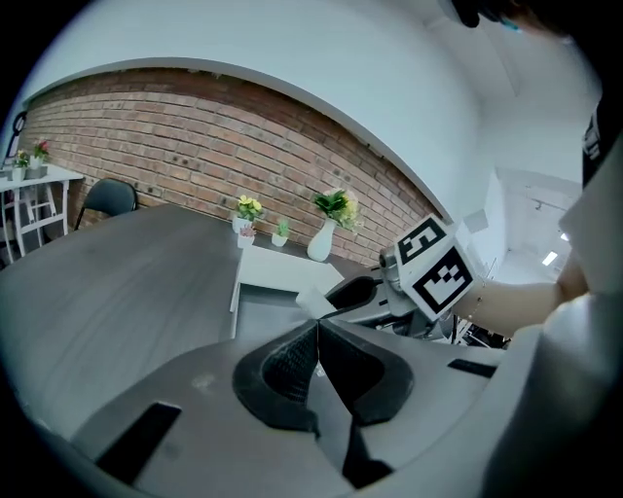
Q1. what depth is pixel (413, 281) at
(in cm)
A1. 11.2 cm

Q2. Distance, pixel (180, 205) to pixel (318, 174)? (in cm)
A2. 71.4 cm

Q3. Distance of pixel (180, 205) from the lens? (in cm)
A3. 55.8 cm

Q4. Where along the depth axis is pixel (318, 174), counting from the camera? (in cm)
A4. 70.8 cm

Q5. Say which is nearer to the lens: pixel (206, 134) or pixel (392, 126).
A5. pixel (206, 134)

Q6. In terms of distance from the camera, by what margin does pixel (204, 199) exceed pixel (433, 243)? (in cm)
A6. 47.8 cm

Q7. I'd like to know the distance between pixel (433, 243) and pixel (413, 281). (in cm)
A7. 4.1 cm

